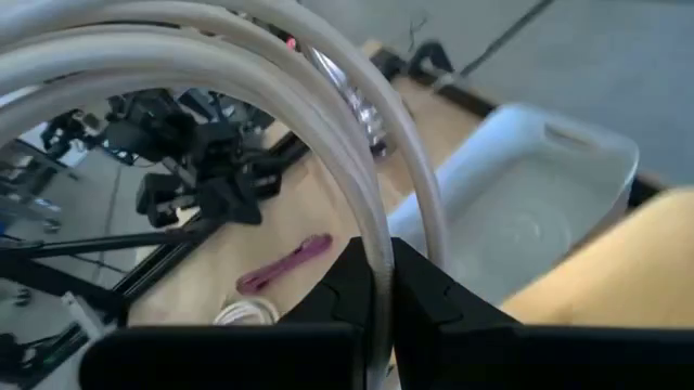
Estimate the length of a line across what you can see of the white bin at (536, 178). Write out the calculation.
Real span ≈ 13.9 cm
Edges: (470, 138), (576, 244)
Apparent span = √((576 − 470)² + (244 − 138)²) = 150 px
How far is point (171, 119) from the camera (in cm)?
45.4
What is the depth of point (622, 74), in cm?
131.7
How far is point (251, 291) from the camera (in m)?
0.526
